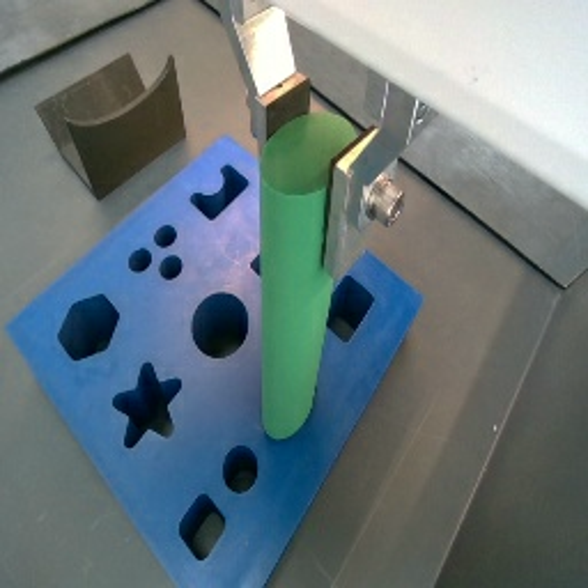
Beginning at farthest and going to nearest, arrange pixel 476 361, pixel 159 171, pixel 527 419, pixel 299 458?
pixel 159 171
pixel 476 361
pixel 527 419
pixel 299 458

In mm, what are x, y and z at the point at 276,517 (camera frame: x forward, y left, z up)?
(219, 6, -102)

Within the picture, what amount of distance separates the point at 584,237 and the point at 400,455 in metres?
0.256

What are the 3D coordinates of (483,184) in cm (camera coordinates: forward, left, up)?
(39.4, -21.7, 9.2)

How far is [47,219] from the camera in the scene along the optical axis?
14.66 inches

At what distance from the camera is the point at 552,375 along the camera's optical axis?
29.1 centimetres

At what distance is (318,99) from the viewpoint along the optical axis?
48.1 centimetres

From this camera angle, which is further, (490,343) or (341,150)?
(490,343)

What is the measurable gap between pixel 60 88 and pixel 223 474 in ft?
1.485

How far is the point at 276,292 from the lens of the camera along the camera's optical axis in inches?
5.85

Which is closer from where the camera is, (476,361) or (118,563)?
(118,563)

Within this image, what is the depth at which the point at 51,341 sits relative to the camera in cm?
26.0

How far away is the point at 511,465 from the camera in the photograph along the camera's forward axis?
0.265 m

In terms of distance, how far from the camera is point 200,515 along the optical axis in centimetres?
24.5

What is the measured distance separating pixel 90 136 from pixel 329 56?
30.5 centimetres

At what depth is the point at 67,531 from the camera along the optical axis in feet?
0.829

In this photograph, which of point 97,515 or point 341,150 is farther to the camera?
point 97,515

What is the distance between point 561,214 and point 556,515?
0.252 meters

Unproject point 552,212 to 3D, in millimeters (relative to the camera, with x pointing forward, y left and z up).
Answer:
(366, -272, 65)

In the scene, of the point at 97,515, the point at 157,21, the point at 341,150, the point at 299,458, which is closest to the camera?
the point at 341,150

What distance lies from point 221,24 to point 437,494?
556mm

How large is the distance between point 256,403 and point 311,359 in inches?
3.11

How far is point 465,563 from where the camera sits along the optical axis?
24.2cm
